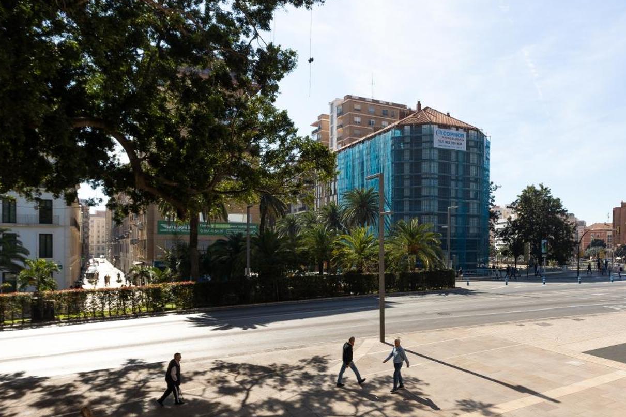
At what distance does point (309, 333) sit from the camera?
810 inches

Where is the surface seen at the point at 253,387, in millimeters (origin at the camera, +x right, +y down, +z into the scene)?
(-1596, 4914, 12904)

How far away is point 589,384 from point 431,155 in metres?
57.4

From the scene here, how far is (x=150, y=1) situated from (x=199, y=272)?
23918 millimetres

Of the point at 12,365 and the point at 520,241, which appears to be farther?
the point at 520,241

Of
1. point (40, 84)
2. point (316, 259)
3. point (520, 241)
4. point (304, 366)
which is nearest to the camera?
point (40, 84)

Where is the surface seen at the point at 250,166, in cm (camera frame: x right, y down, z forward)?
(-242, -164, 2039)

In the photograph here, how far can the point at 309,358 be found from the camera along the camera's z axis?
632 inches

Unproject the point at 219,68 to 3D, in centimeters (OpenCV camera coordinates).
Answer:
(-303, -468, 1738)

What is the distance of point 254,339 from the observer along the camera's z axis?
64.4 ft

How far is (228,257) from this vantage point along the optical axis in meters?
34.1

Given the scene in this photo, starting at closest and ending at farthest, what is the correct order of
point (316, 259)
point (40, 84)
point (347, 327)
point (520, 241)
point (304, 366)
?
point (40, 84) → point (304, 366) → point (347, 327) → point (316, 259) → point (520, 241)

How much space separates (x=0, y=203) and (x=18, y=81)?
41373mm

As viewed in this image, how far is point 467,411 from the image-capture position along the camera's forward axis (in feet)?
33.6

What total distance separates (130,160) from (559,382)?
14617mm

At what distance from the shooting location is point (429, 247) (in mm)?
38510

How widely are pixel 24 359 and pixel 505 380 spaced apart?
1609 centimetres

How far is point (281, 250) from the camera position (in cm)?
3219

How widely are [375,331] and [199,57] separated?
42.1 feet

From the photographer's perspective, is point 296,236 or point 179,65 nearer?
point 179,65

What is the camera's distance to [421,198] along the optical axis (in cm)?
6741

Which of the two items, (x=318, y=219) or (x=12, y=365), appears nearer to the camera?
(x=12, y=365)

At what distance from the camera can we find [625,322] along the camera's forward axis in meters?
21.1
